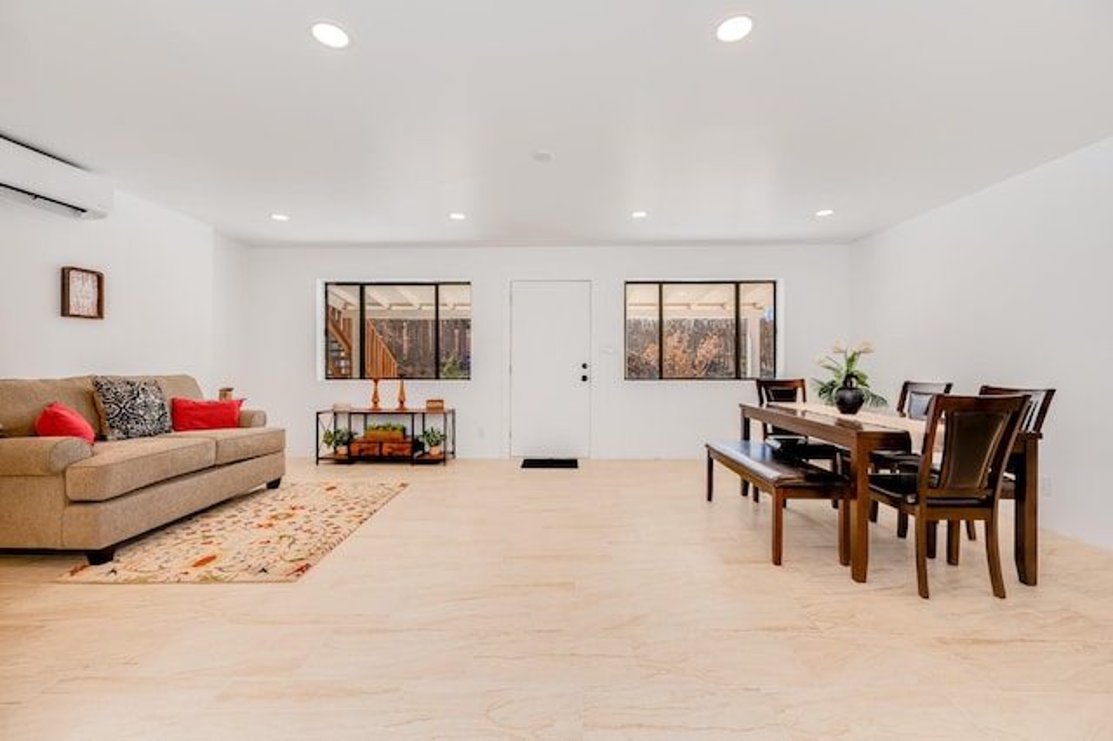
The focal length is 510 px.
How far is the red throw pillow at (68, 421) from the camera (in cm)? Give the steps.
Endpoints: (34, 421), (94, 431)
True size: about 35.5 cm
Apparent size = sqrt((94 - 34)^2 + (431 - 421)^2) = 61 px
Depth = focal length * true size / apparent size = 510 * 35.5 / 61 = 296.8 cm
